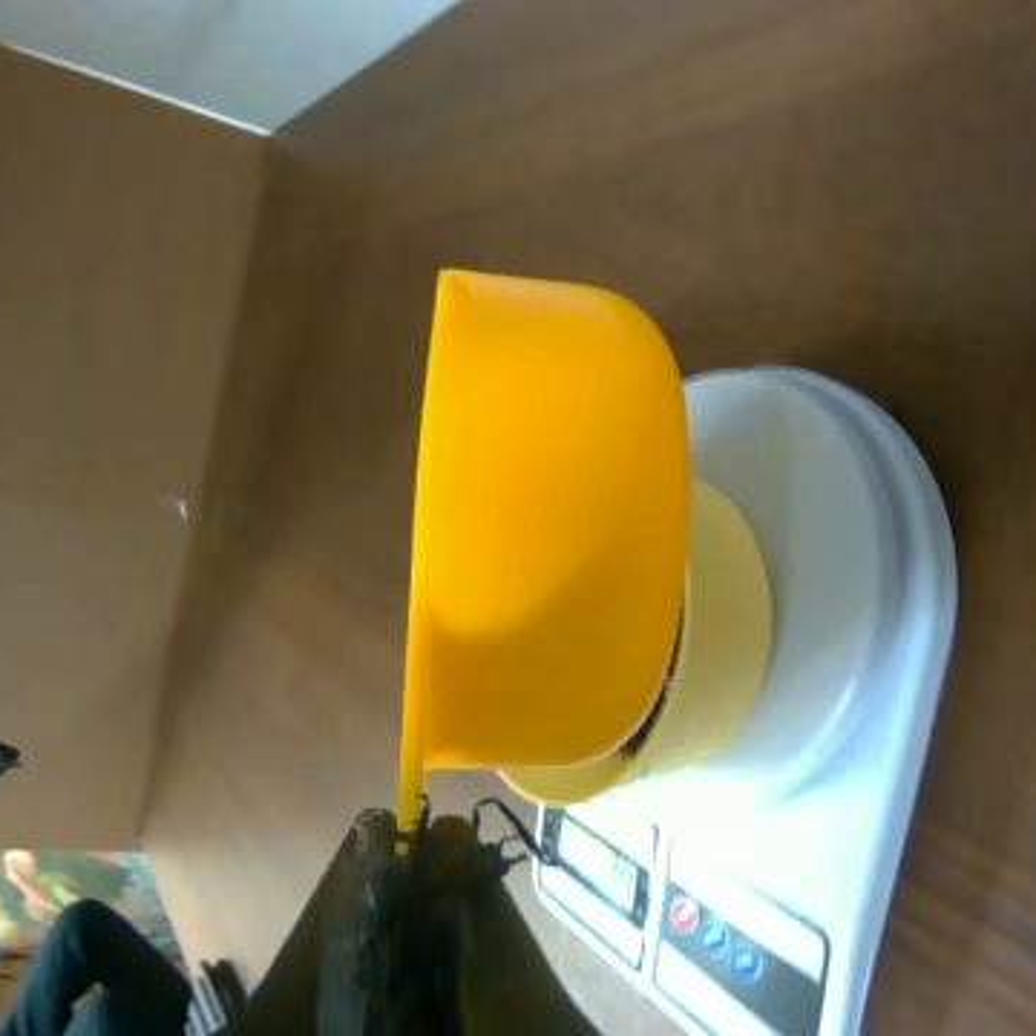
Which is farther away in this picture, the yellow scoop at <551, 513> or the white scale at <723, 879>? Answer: the white scale
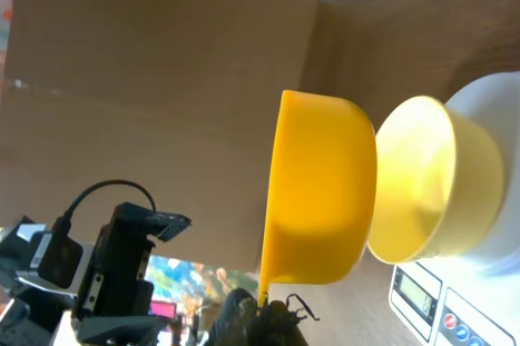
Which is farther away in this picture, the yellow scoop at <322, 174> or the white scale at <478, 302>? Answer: the white scale
